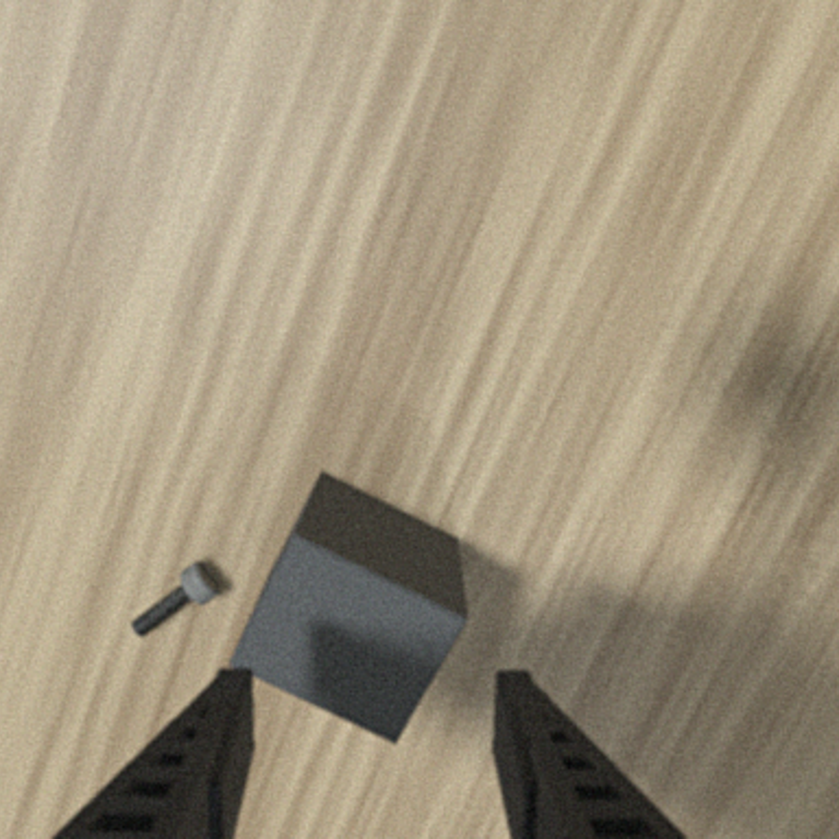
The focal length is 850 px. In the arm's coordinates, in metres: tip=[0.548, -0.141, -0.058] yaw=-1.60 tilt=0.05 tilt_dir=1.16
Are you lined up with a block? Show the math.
Block: pixel (357, 610)
Spot straight below the gripper: (381, 630)
Gap right in the picture ≈ -0.005 m
Gap up in the picture ≈ 0.005 m
Picture right, in the arm's axes = (cos(yaw), sin(yaw)) = (cos(-1.60), sin(-1.60)) = (-0.029, -1.000)
Picture up, in the arm's axes = (-sin(yaw), cos(yaw)) = (1.000, -0.029)
Move = gap right × picture right + gap up × picture up = -0.005 × (-0.029, -1.000) + 0.005 × (1.000, -0.029) = (0.005, 0.005) m
Goal = tip + move = (0.548, -0.141) + (0.005, 0.005) = (0.553, -0.136) m
Distance to move = √(0.005² + 0.005²) = 0.007 m
Lined up (within 0.02 m)? 0.007 < 0.02, so yes
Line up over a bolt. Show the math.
Bolt: pixel (180, 597)
Spot straight below the gripper: (381, 630)
Gap right in the picture ≈ -0.058 m
Gap up in the picture ≈ -0.014 m (measured in the arm's xy plane; from this camera angle, the point appears above the landing spot)
Picture right, in the arm's axes = (cos(yaw), sin(yaw)) = (cos(-1.60), sin(-1.60)) = (-0.029, -1.000)
Picture up, in the arm's axes = (-sin(yaw), cos(yaw)) = (1.000, -0.029)
Move = gap right × picture right + gap up × picture up = -0.058 × (-0.029, -1.000) + (-0.014) × (1.000, -0.029) = (-0.012, 0.058) m
Goal = tip + move = (0.548, -0.141) + (-0.012, 0.058) = (0.536, -0.083) m
Distance to move = √((-0.012)² + 0.058²) = 0.059 m
Lined up to begin with (within 0.02 m)? 0.059 ≥ 0.02, so no
